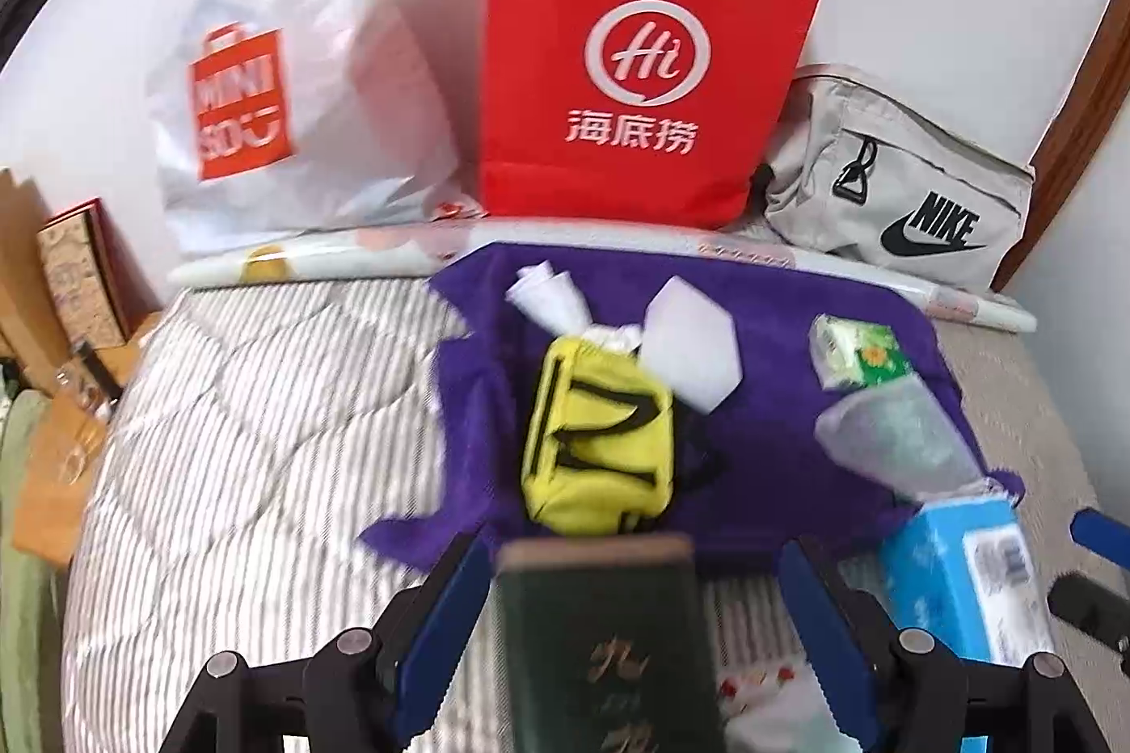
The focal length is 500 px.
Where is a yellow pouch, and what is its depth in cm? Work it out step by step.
Position in the image: (600, 450)
Edges: (526, 434), (674, 437)
Apparent span = √((674 − 526)² + (437 − 434)²) = 148 px
True span ≈ 7.6 cm
Depth = focal length × true span ÷ apparent span = 500 × 7.6 ÷ 148 = 25.7 cm
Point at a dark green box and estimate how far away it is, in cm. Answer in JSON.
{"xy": [616, 692], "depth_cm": 15.4}
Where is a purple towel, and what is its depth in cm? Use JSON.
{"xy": [773, 466], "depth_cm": 29.4}
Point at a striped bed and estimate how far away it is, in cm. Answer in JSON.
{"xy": [264, 466], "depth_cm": 22.9}
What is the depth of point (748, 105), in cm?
31.9
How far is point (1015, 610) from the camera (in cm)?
20.3
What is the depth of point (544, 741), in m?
0.140
